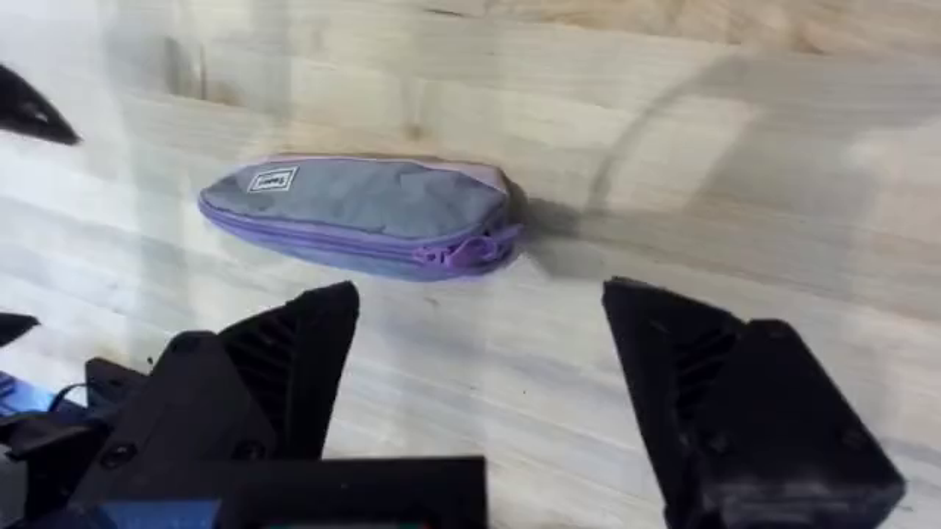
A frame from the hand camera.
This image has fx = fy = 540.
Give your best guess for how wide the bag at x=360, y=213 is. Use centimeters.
7.6
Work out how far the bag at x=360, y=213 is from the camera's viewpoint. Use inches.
12.8
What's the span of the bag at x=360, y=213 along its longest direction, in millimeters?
223
